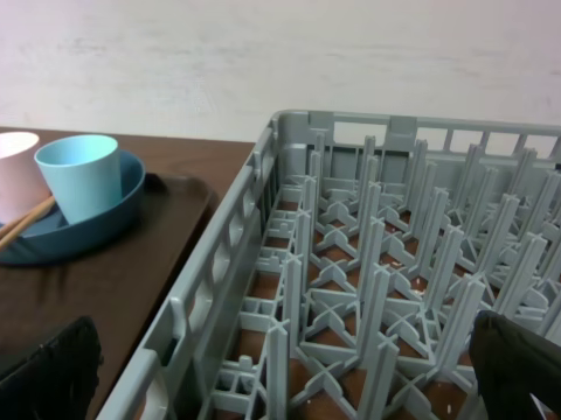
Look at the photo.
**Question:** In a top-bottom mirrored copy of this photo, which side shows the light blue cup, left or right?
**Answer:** Left.

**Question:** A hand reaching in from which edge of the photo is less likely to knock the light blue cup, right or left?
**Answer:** Right.

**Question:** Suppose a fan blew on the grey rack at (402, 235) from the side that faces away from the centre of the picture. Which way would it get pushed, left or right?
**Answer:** Left.

